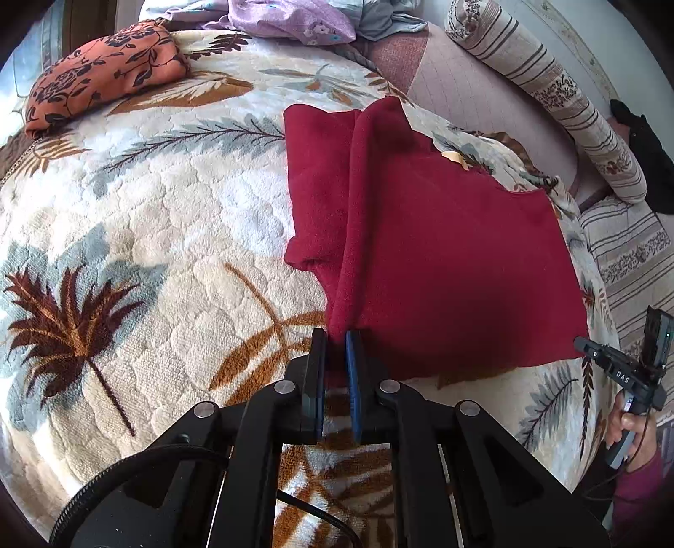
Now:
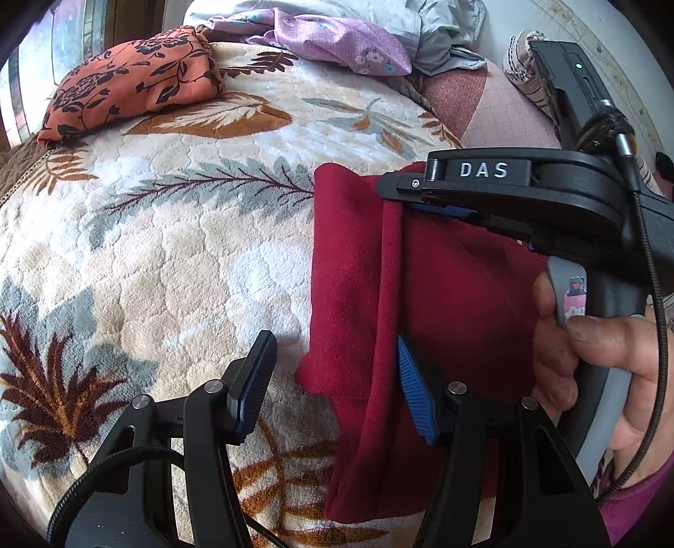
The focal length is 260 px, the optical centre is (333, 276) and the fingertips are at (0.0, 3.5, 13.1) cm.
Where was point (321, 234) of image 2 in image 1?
[294, 154]
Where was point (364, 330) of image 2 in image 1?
[337, 211]
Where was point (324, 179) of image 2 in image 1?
[293, 116]
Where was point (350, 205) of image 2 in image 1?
[318, 131]
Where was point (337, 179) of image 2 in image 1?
[304, 114]
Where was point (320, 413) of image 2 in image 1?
[308, 287]
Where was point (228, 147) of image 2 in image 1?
[203, 111]
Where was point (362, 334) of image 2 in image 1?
[335, 214]
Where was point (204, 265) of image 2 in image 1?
[199, 191]
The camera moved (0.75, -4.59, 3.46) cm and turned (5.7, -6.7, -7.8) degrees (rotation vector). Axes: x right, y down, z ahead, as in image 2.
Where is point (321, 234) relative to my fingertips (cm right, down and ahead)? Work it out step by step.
Match in image 1: (294, 154)
Lens distortion: too large to triangulate
Depth by eye ≈ 14.2 cm
Right of the camera = (x - centre x) · depth / focal length = (321 - 333) · 14.2 / 260 = -0.7 cm
Down from the camera = (y - centre y) · depth / focal length = (234 - 276) · 14.2 / 260 = -2.3 cm
From the fingertips = (right, down, depth) - fingertips = (-0.7, -2.3, 14.2) - (0.0, 3.5, 13.1) = (-0.7, -5.8, 1.1) cm
Would the fingertips close on that exact spot? no
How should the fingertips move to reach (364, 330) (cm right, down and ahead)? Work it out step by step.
Match in image 1: (337, 211)
Lens distortion: small
With the camera's turn undone = (337, 211) rotated by (-5.7, 6.7, 7.8) degrees = (374, 241)
Shift in y = 241 - 330 = -89 px
Pixels from centre = 241 - 276 = -35 px
Depth = (focal length · move down - pixels from centre · move ahead) / shift = (260 · (-4.59) - (-35) · 3.46) / (-89) = (-1193.4 - (-121.1)) / (-89) = -1072.3 / (-89) = 12.0 cm
Right of the camera = (x - centre x) · depth / focal length = (364 - 333) · 12.0 / 260 = 1.4 cm
Down from the camera = (y - centre y) · depth / focal length = (330 - 276) · 12.0 / 260 = 2.5 cm
From the fingertips = (right, down, depth) - fingertips = (1.4, 2.5, 12.0) - (0.0, 3.5, 13.1) = (1.4, -1.0, -1.1) cm
Would the fingertips close on that exact spot? maybe
